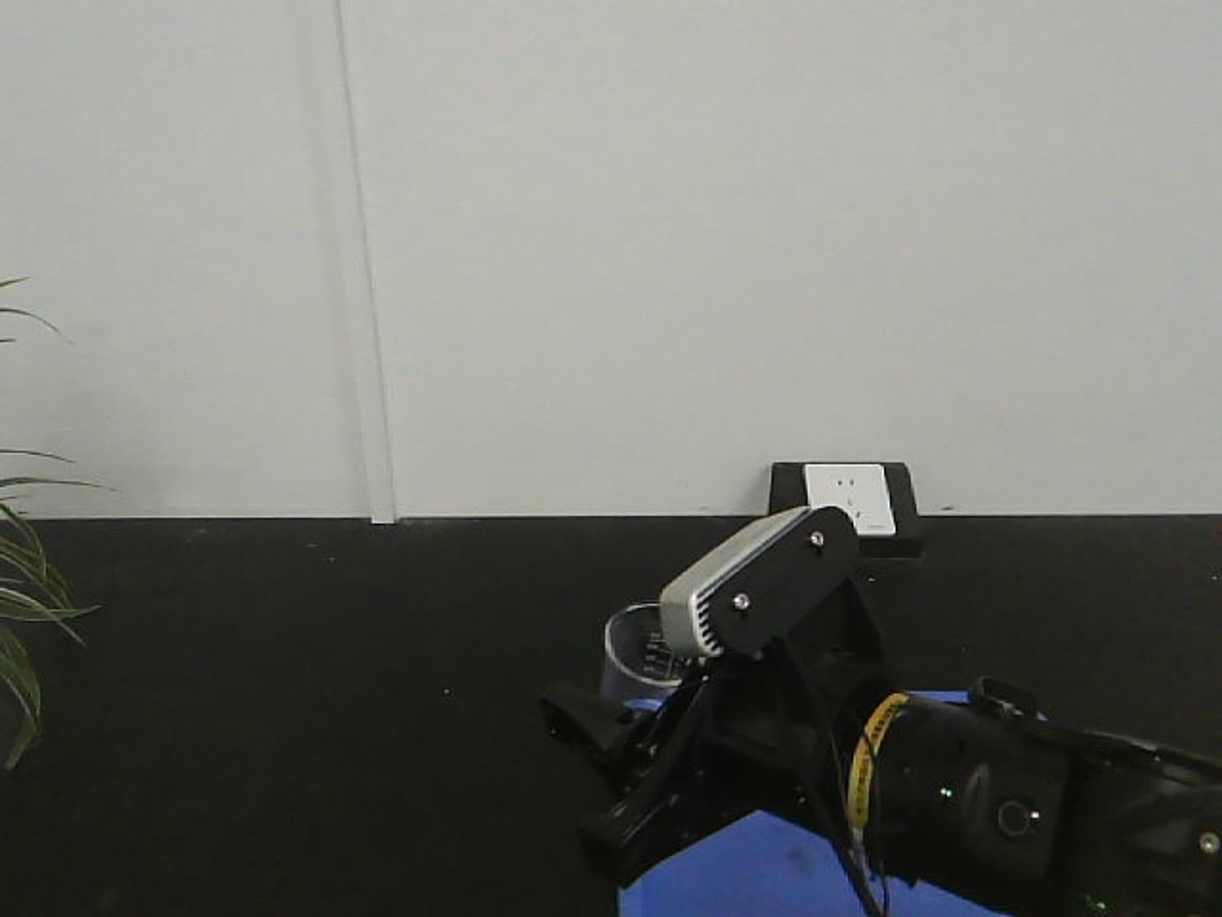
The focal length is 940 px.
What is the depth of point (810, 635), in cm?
33.9
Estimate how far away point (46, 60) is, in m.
0.858
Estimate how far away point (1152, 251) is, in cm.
94.8
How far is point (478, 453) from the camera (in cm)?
103.5
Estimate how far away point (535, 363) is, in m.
0.991
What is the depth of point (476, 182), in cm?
91.5
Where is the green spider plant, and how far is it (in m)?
(27, 564), 0.858 m
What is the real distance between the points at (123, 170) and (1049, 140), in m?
0.893
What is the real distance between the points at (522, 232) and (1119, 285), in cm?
61.1
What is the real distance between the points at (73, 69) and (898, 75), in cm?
76.2
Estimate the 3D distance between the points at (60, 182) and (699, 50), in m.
0.622
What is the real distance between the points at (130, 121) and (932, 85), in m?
0.757
